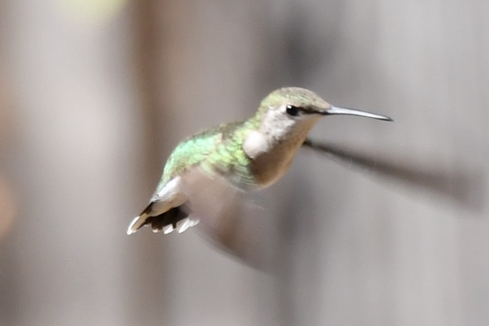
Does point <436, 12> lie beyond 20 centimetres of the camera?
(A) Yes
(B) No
(A)
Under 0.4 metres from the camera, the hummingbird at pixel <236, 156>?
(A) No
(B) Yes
(B)
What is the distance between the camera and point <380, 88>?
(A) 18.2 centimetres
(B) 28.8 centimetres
(B)
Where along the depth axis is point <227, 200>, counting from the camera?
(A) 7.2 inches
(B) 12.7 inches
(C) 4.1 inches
(A)
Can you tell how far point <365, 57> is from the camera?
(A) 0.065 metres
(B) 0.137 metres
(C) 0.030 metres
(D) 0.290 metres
(D)
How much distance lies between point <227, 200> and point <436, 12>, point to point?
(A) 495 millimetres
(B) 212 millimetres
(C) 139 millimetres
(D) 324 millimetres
(C)
